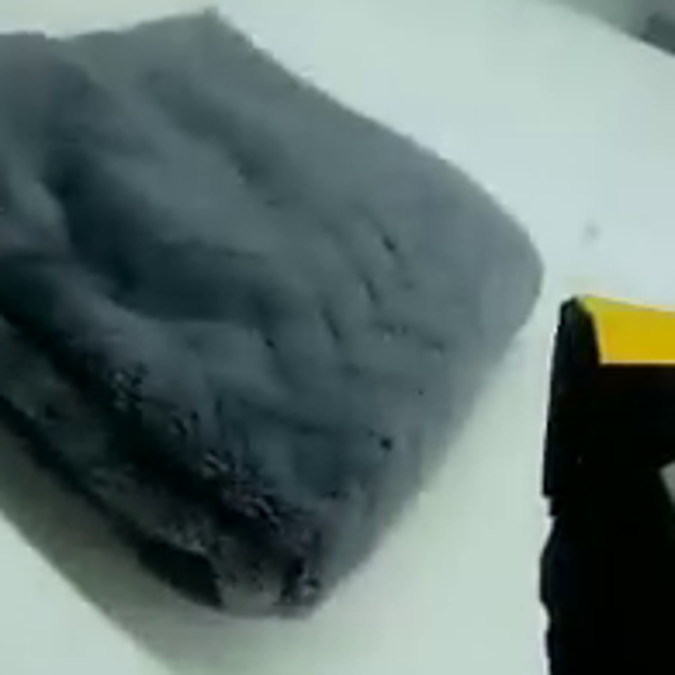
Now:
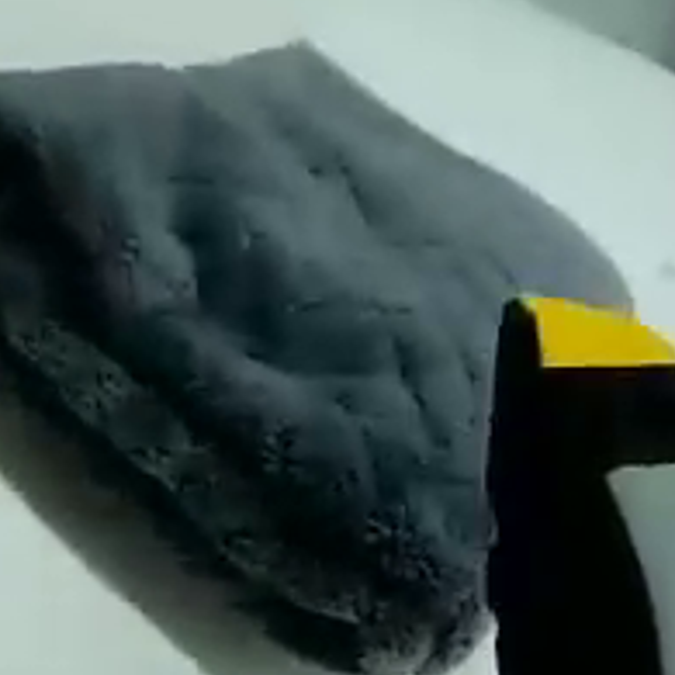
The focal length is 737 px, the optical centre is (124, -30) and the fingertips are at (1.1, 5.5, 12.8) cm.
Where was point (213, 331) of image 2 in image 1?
[80, 276]
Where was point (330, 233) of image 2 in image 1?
[198, 188]
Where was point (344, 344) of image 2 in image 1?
[200, 292]
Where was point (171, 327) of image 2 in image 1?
[35, 272]
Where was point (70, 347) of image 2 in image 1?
out of view
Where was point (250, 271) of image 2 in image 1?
[111, 222]
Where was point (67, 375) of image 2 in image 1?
out of view
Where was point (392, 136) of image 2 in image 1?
[278, 97]
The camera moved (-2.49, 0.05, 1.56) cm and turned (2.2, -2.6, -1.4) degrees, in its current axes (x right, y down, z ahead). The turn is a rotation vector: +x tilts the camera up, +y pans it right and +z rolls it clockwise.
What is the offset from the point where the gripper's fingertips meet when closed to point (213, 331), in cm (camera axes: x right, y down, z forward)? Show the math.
In image 1: (80, 276)
Lens distortion: too large to triangulate
Depth by eye: about 14.2 cm
Right of the camera: about 1.9 cm
Down from the camera: about 7.6 cm
From the fingertips = (right, down, depth) - fingertips = (1.9, 7.6, 14.2) - (1.1, 5.5, 12.8) = (0.8, 2.1, 1.4) cm
Between the fingers? no
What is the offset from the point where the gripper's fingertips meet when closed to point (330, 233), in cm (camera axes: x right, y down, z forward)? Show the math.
In image 1: (198, 188)
Lens distortion: too large to triangulate
Depth by eye: about 17.1 cm
Right of the camera: about 5.1 cm
Down from the camera: about 6.6 cm
From the fingertips = (right, down, depth) - fingertips = (5.1, 6.6, 17.1) - (1.1, 5.5, 12.8) = (4.0, 1.1, 4.3) cm
Between the fingers? no
